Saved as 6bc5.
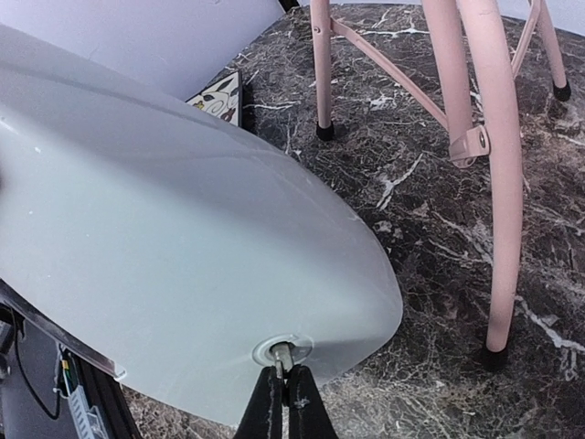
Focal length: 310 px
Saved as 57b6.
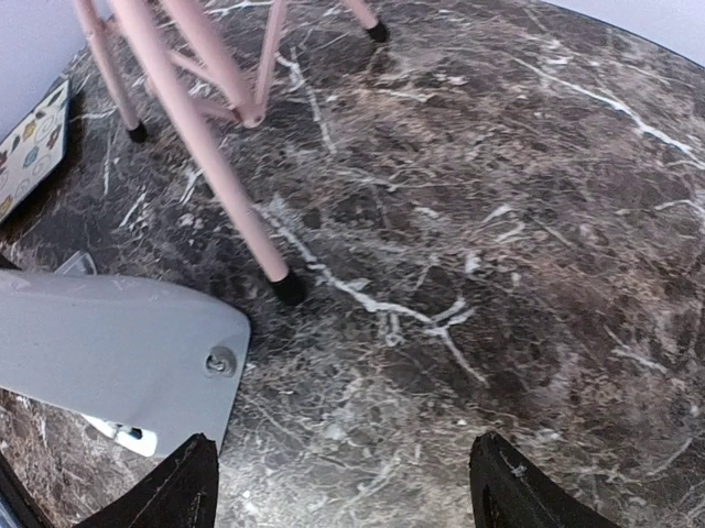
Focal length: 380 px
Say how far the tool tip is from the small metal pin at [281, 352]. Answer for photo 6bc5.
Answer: 12 mm
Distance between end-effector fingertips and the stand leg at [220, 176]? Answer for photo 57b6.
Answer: 138 mm
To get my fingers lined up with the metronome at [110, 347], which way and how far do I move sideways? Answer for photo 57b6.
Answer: 104 mm to the left
